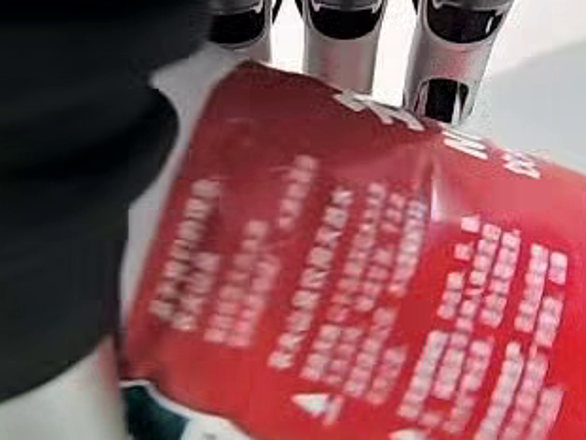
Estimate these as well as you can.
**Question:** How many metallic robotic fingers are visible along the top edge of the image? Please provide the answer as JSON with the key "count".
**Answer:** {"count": 3}

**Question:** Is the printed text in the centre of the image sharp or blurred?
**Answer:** Blurred

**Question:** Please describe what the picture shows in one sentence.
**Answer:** The picture shows a close view of a shiny red package with blurred white printing, with silver and black robotic fingers behind its top edge and a large black part of the gripper at the left.

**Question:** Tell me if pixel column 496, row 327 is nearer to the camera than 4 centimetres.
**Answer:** no

